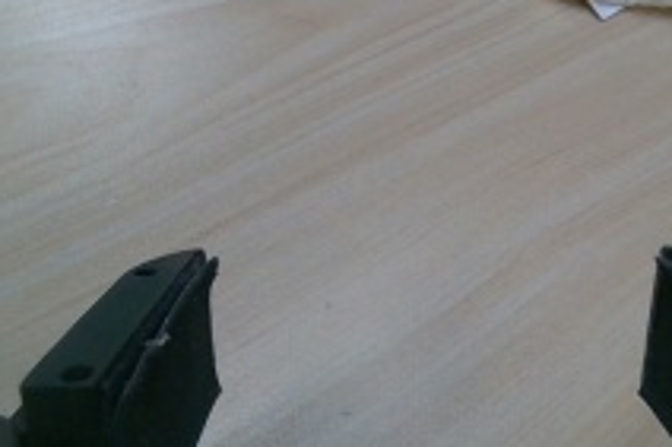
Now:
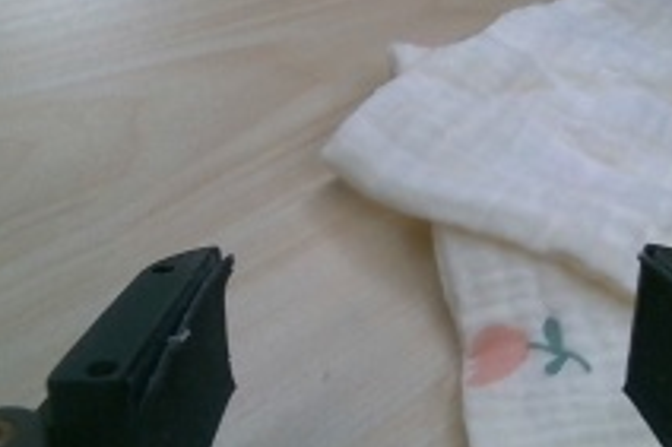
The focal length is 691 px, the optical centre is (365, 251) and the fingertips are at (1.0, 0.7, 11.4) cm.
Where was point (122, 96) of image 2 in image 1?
[123, 46]
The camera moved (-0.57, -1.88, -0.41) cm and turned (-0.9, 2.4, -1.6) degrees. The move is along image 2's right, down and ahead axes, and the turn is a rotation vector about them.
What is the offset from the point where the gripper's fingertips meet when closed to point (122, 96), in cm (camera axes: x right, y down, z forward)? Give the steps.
In image 1: (123, 46)
Lens distortion: small
Corrected for the turn = (123, 46) rotated by (0.9, -2.4, 1.6) degrees = (95, 24)
Shift in y = 24 - 96 = -72 px
Pixels from centre = 24 - 251 = -227 px
Depth = (focal length * move down - pixels from centre * move ahead) / shift = (691 * (-1.88) - (-227) * (-0.41)) / (-72) = (-1299.08 - 93.07) / (-72) = -1392.15 / (-72) = 19.3 cm
Right of the camera = (x - centre x) * depth / focal length = (122 - 365) * 19.3 / 691 = -6.8 cm
Down from the camera = (y - centre y) * depth / focal length = (96 - 251) * 19.3 / 691 = -4.3 cm
From the fingertips = (right, down, depth) - fingertips = (-6.8, -4.3, 19.3) - (1.0, 0.7, 11.4) = (-7.8, -5.0, 7.9) cm
Would closing now pinch that exact spot? no
